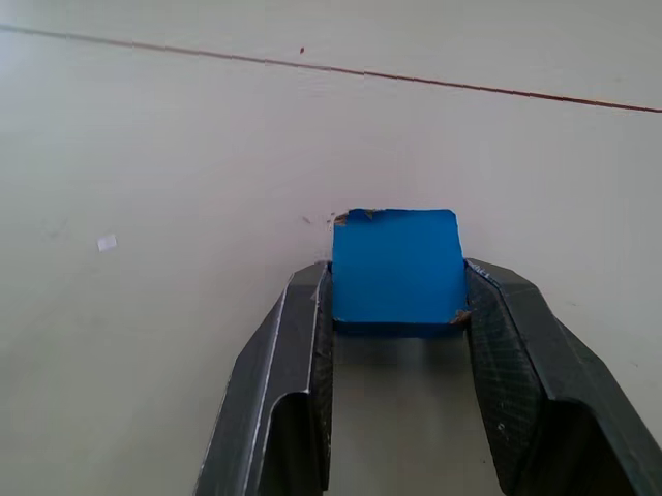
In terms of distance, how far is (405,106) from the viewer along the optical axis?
14.0 cm

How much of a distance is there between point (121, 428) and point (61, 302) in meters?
0.04

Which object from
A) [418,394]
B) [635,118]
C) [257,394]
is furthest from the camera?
[635,118]

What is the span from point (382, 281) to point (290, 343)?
33mm

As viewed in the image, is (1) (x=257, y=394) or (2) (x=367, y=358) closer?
(1) (x=257, y=394)

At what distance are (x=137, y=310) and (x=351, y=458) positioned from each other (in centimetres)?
6.4

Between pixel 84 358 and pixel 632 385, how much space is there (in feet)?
0.40

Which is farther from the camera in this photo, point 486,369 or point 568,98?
point 568,98

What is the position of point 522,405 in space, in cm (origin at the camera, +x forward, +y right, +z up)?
(6.2, 3.0, -2.4)

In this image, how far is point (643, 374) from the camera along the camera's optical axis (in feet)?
0.27

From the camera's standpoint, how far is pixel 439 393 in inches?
3.38

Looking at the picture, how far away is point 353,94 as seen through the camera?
0.14 metres

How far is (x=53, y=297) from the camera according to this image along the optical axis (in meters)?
0.11

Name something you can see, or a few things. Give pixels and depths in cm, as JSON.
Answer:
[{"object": "blue block", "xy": [398, 265], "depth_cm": 9.6}]

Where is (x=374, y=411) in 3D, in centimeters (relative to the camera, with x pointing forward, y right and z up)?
(8.4, 1.0, -3.4)

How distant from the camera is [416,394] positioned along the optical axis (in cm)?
8.6

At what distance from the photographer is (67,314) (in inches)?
4.12

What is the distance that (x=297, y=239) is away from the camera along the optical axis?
10.7 cm
